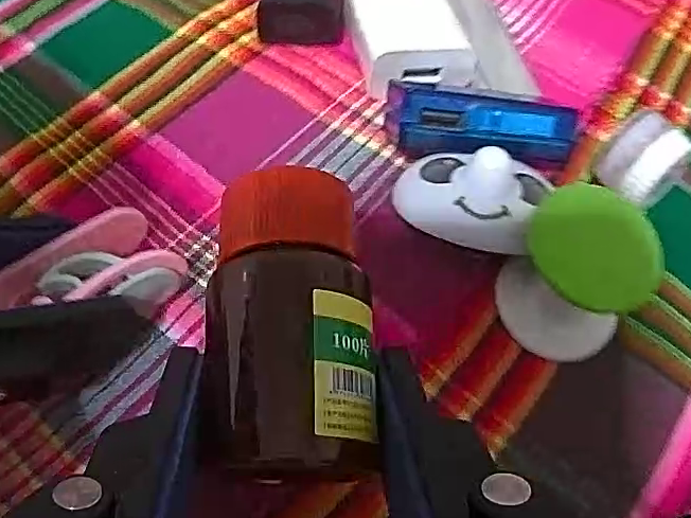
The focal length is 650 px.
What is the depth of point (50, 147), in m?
0.19
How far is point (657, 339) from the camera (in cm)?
15.0
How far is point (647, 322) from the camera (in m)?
0.15
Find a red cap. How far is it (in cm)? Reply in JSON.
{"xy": [288, 213], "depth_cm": 11.6}
